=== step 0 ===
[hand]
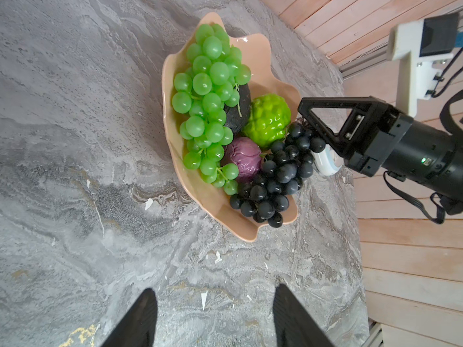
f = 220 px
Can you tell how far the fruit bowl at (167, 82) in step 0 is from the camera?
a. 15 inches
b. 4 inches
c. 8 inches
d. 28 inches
c. 8 inches
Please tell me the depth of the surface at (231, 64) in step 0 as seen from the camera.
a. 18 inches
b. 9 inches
b. 9 inches
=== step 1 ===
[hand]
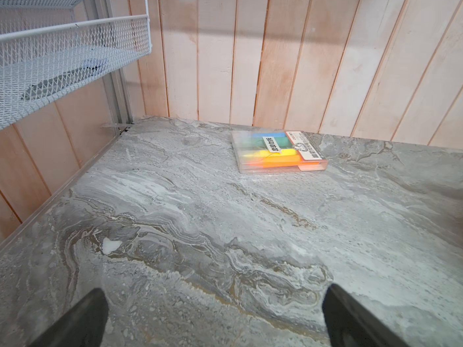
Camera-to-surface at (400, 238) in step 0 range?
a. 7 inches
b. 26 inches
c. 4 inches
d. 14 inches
b. 26 inches
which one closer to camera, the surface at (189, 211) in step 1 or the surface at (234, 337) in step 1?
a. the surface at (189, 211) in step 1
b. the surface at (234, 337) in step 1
b. the surface at (234, 337) in step 1
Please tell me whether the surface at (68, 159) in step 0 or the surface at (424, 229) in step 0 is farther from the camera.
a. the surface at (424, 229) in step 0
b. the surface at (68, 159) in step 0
a. the surface at (424, 229) in step 0
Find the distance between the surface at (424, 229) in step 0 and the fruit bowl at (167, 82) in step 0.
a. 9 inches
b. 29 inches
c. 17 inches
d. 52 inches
b. 29 inches
